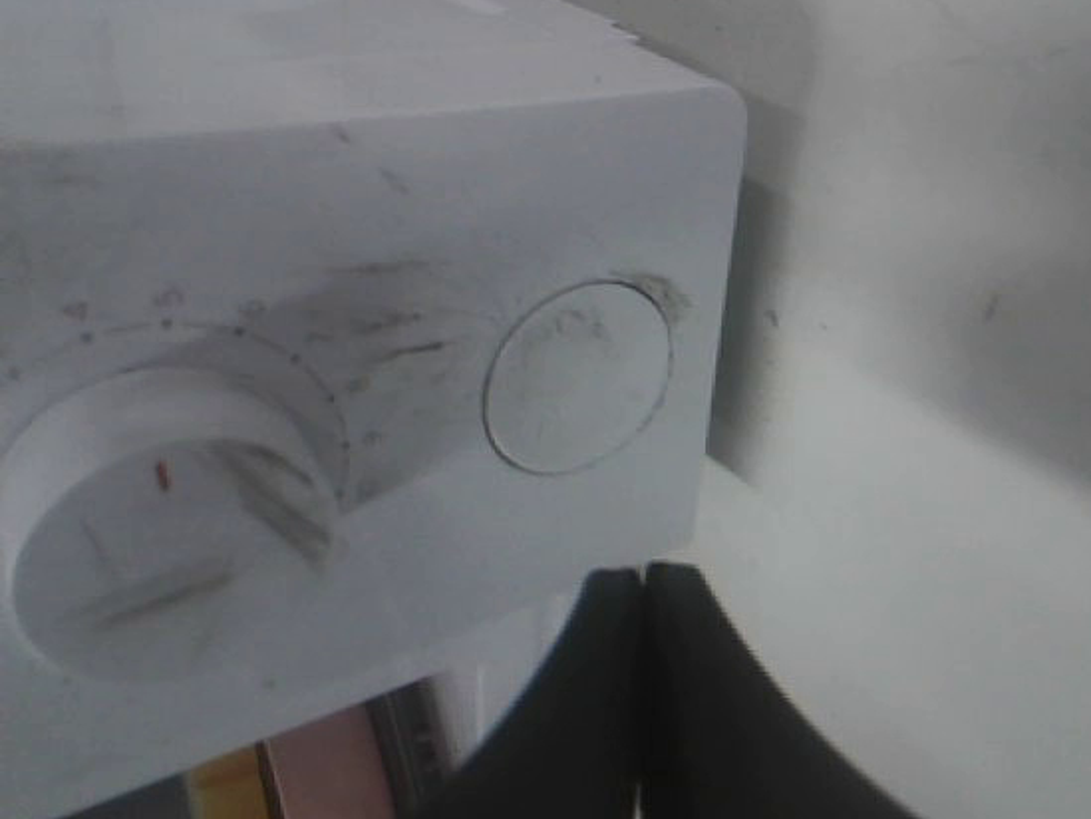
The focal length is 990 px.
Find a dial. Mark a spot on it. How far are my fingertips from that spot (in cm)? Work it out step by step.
Where the fingertips would meet: pixel (637, 643), depth ≈ 12.0 cm
Dial: pixel (150, 521), depth ≈ 11.2 cm
Ahead = object depth - fingertip depth = 11.2 - 12.0 = -0.8 cm
Right of the fingertips ≈ -5.5 cm
Down from the fingertips ≈ -1.6 cm
Total distance = sqrt(ahead^2 + right^2 + down^2) = sqrt((-0.8)^2 + (-5.5)^2 + (-1.6)^2) = 5.8 cm
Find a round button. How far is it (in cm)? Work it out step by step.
Pixel: (579, 374)
Opposite edges: (501, 456), (653, 304)
Size in the image = sqrt((653 - 501)^2 + (456 - 304)^2) = 215 px
Real size ≈ 3.4 cm
Depth = focal length * real size / size in the image = 990 * 3.4 / 215 = 15.7 cm
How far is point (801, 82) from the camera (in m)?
0.17
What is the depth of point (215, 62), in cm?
13.8
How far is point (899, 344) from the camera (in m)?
0.16
